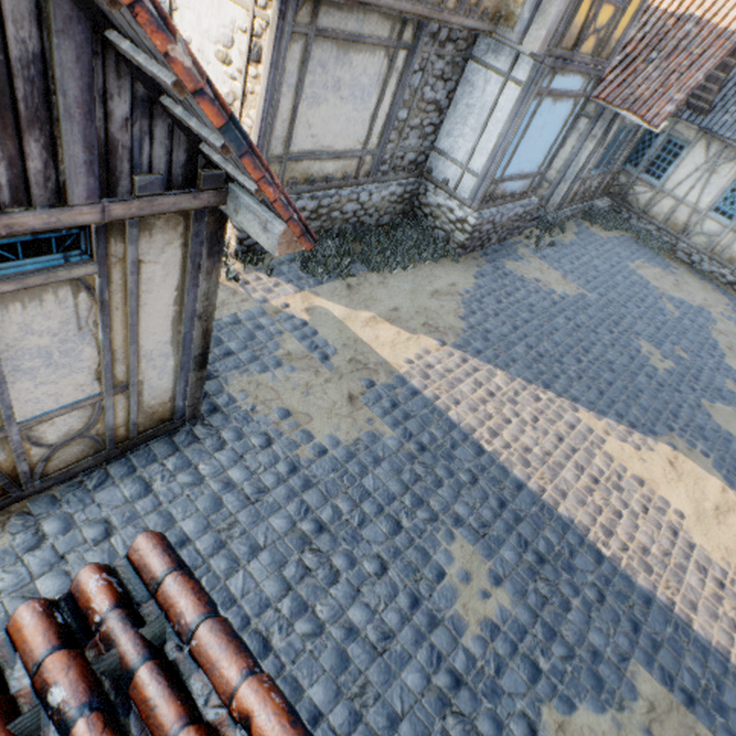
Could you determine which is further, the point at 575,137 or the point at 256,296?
the point at 575,137

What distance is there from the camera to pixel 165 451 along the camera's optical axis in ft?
17.7

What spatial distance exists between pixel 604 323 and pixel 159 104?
35.3 feet

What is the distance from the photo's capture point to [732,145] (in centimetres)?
1511

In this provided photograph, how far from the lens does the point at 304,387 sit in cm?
682

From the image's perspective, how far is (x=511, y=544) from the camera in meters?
6.07

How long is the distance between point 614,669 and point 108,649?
19.0ft

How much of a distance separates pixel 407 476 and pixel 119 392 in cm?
356

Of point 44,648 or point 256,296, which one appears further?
point 256,296

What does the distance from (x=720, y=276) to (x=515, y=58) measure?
11381mm

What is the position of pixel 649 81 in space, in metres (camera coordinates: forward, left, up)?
(12.35, -6.87, 6.99)

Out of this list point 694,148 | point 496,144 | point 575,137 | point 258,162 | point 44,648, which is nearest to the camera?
point 44,648

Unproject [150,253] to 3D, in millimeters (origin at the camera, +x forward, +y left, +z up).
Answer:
(3849, 1738, 904)

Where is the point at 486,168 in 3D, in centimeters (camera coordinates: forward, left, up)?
(1041, -247, 416)

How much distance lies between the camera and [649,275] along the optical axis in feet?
48.0

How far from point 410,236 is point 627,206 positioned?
1059cm

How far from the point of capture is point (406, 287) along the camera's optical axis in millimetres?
9669

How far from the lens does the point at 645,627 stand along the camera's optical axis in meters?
5.85

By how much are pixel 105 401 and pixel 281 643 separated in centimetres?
278

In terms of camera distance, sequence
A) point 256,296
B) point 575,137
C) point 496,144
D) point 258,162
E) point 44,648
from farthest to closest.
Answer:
point 575,137 > point 496,144 > point 256,296 > point 258,162 > point 44,648

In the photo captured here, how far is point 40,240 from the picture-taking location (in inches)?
124

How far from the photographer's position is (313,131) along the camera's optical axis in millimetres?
8133

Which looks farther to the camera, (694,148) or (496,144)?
(694,148)
